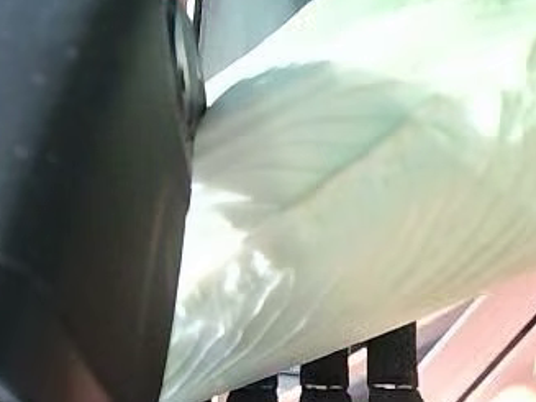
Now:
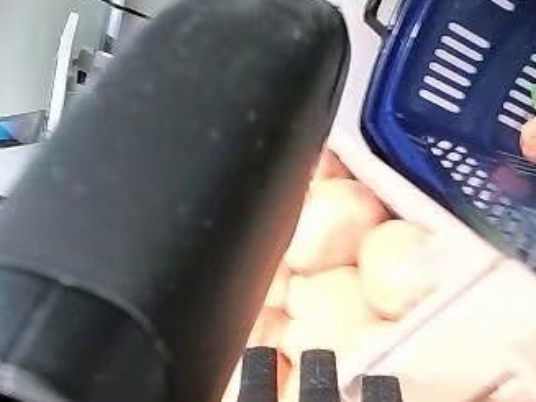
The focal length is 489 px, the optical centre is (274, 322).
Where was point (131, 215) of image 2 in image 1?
moved
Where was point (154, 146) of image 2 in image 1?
moved
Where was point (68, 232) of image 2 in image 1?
moved
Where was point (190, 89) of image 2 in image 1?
moved
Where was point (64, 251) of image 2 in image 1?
moved
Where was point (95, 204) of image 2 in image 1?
moved
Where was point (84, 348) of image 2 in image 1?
on the gripper
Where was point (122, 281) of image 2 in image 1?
moved
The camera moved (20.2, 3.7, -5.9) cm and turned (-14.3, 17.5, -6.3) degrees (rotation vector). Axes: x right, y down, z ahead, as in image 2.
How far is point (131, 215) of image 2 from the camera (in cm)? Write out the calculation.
In image 1: it moved, so can't triangulate
Depth by eye ≈ 5.8 cm
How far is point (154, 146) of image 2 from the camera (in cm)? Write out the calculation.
In image 1: it moved, so can't triangulate
Depth by eye ≈ 6.0 cm
